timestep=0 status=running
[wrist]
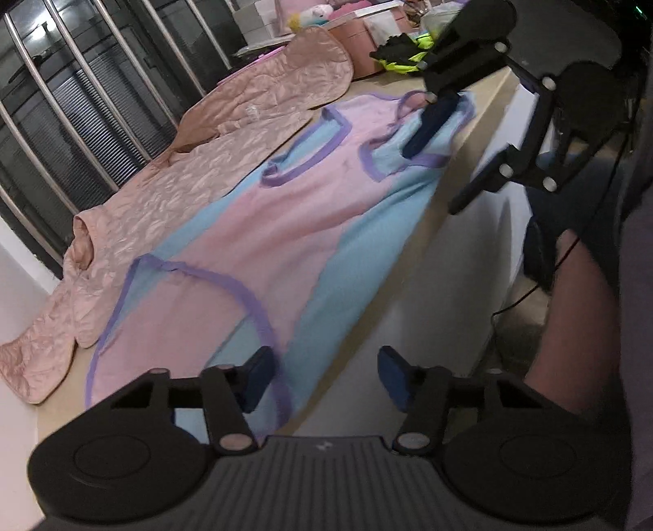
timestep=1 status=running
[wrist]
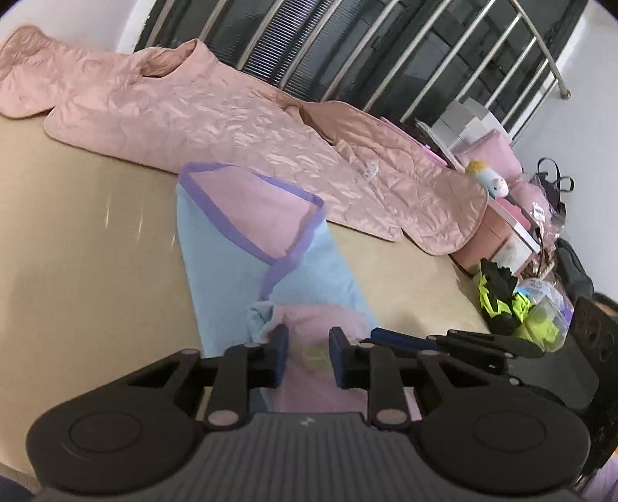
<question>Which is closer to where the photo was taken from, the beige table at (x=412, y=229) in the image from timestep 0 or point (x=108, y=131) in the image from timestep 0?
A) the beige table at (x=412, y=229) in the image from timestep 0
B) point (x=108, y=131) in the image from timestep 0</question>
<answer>A) the beige table at (x=412, y=229) in the image from timestep 0</answer>
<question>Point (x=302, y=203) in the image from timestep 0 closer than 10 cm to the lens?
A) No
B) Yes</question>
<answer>A) No</answer>
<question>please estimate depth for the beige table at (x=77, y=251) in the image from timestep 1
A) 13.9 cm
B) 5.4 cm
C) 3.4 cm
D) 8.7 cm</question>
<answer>A) 13.9 cm</answer>
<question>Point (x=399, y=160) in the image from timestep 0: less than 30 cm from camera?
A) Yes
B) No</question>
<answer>A) Yes</answer>
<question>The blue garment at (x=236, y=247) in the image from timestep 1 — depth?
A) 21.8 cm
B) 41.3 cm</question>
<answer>A) 21.8 cm</answer>
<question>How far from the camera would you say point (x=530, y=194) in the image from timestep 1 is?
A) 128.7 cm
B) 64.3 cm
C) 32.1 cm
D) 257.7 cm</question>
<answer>B) 64.3 cm</answer>
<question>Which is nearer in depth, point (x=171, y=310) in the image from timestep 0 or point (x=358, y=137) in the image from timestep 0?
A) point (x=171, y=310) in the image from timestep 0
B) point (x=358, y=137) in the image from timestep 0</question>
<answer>A) point (x=171, y=310) in the image from timestep 0</answer>
